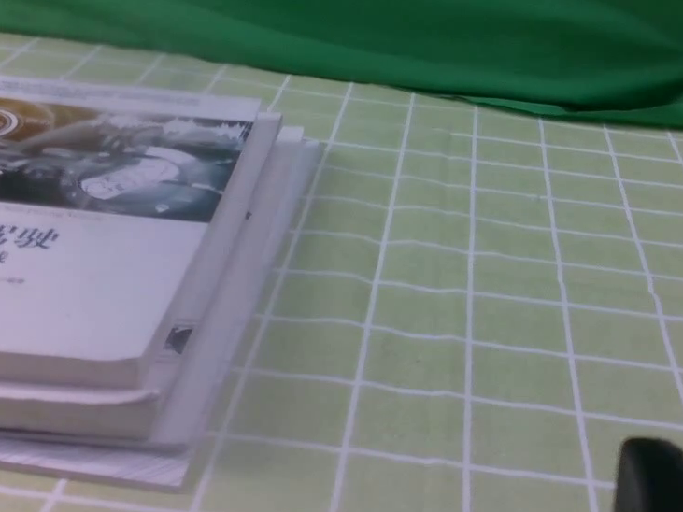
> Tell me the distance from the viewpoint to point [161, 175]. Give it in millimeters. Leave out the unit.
425
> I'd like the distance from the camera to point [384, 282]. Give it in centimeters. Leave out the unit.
41.3
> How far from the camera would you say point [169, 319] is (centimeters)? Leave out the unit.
33.6
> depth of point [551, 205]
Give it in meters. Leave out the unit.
0.486
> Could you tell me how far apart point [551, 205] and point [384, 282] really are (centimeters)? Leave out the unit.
13.2
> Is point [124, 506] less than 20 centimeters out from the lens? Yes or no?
No.
